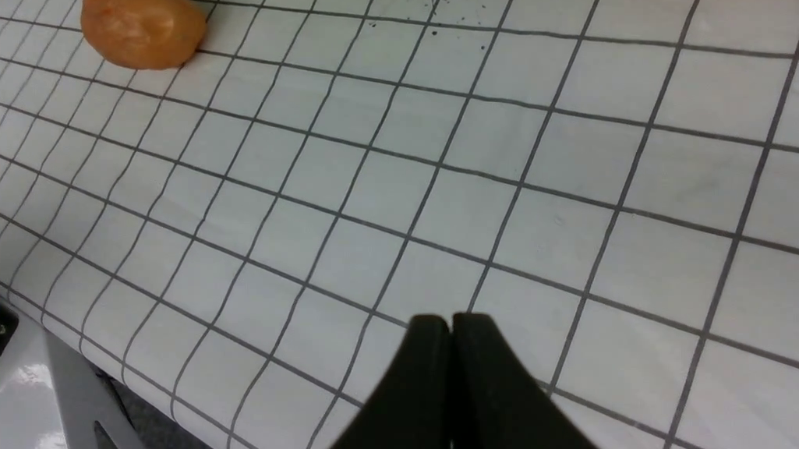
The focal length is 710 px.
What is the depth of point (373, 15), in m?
0.42
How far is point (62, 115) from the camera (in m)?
0.55
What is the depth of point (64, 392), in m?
0.45
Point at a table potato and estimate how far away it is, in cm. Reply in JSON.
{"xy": [140, 21], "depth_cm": 45.7}
